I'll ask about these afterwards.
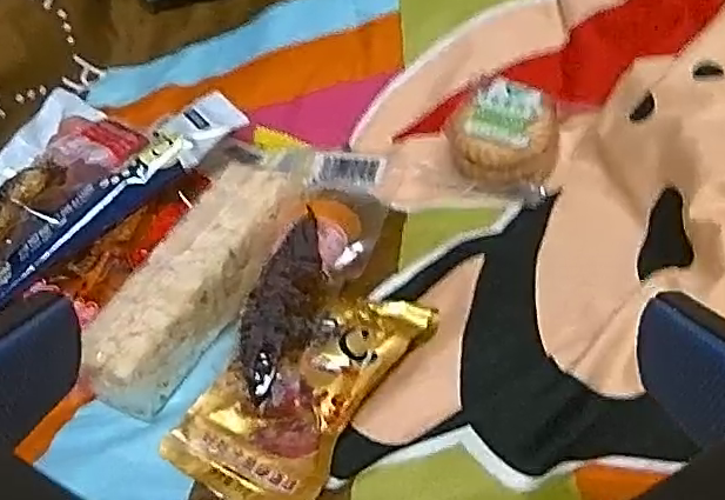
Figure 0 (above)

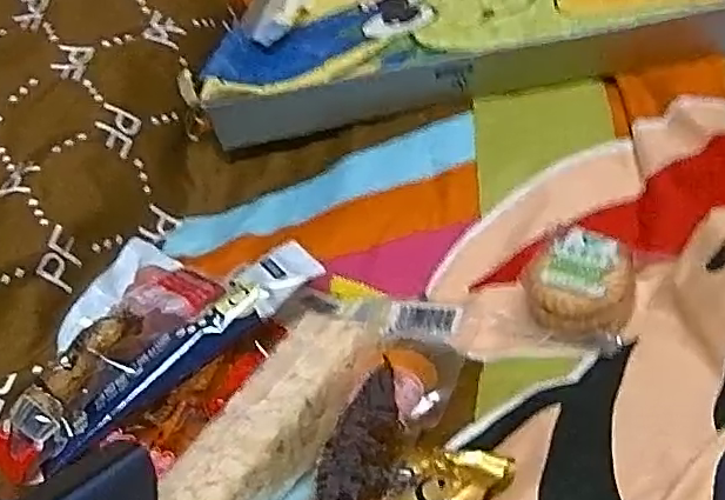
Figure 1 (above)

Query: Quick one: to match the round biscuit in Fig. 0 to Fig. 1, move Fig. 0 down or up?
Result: Down
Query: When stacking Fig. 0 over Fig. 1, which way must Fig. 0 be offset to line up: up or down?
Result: Down
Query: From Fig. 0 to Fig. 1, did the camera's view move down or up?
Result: Up
